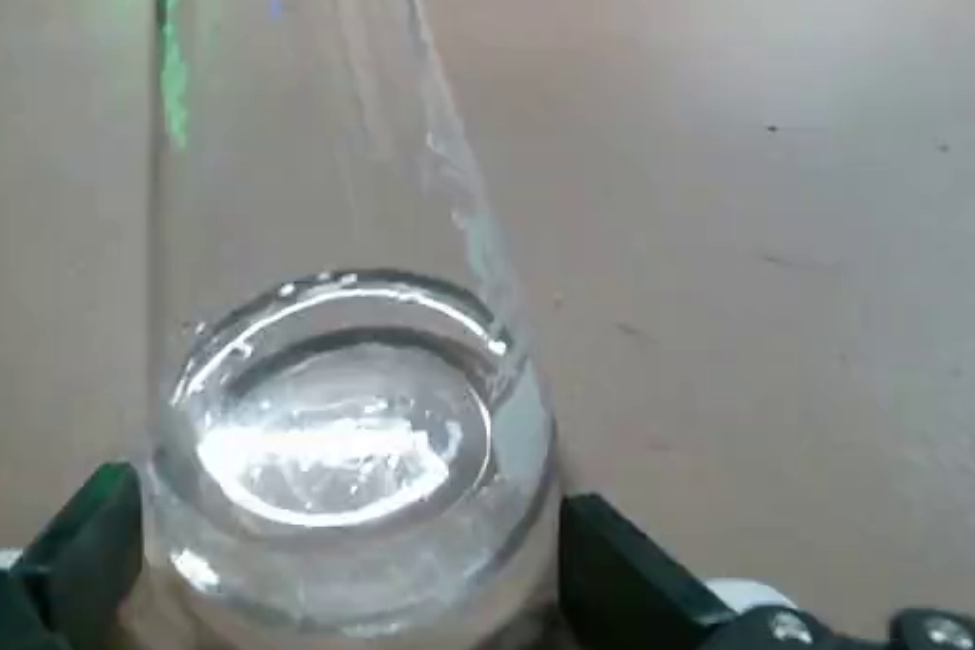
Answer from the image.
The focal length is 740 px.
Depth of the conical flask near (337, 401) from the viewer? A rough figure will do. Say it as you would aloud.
six inches
